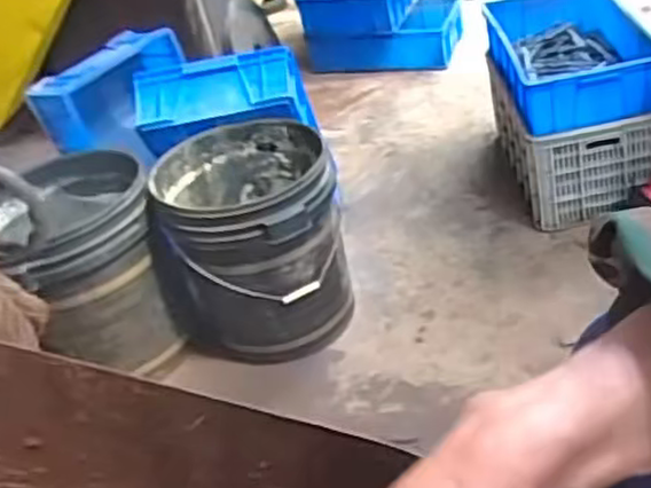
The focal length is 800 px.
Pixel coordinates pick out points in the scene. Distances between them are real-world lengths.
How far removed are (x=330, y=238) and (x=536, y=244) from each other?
55.3 centimetres

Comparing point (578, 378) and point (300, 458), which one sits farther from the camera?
point (300, 458)

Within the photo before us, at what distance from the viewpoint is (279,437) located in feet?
1.502

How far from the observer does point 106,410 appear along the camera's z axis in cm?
48.0

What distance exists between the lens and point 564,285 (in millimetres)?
1793

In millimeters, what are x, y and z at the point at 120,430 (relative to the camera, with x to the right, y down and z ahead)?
(-108, 102, 487)

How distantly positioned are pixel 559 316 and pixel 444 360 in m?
0.274

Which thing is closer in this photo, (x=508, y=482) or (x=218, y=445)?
(x=508, y=482)

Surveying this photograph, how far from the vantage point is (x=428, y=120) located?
106.60 inches

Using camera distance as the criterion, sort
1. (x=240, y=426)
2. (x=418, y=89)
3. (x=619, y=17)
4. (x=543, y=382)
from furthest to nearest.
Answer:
1. (x=418, y=89)
2. (x=619, y=17)
3. (x=240, y=426)
4. (x=543, y=382)

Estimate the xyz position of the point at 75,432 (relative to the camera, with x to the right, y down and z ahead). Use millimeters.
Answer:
(-135, 104, 497)

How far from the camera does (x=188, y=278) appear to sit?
5.804 ft

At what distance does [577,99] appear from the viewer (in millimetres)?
1781

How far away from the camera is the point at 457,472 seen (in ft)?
0.901

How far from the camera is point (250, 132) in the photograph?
1.921 metres

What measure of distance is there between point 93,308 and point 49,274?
12.0 centimetres

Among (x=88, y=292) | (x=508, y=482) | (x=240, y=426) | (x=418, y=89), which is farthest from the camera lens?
(x=418, y=89)

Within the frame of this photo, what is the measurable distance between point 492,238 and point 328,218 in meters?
0.541

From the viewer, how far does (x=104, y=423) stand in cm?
48.6

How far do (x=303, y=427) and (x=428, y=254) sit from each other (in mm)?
1672

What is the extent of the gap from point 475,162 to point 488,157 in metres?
0.044

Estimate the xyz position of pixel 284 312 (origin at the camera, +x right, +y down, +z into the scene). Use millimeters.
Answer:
(-77, 144, 1784)
